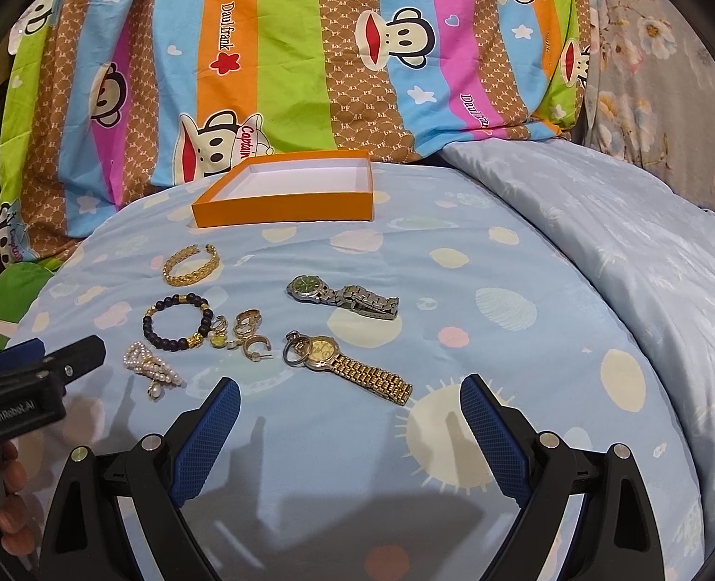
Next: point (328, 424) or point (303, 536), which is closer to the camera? For point (328, 424) versus point (303, 536), closer to the camera is point (303, 536).
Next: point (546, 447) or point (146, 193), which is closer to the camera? For point (546, 447) versus point (146, 193), closer to the camera is point (546, 447).
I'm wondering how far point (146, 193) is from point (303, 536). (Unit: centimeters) In the real scene, point (303, 536) and point (146, 193) are separated by 67.2 cm, point to point.
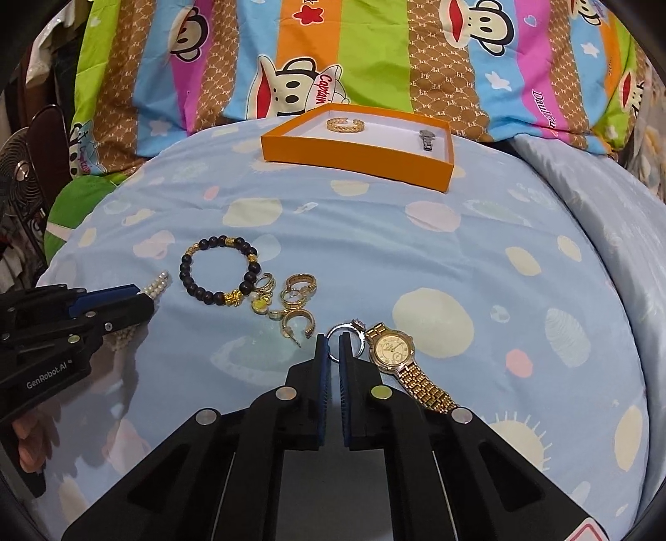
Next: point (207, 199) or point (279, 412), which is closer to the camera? For point (207, 199) versus point (279, 412), closer to the camera is point (279, 412).
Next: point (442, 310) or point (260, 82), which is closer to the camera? For point (442, 310) versus point (260, 82), closer to the camera is point (442, 310).
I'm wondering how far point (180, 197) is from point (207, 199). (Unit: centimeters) In the real scene, point (207, 199) and point (180, 197) are separated by 4.5 cm, point to point.
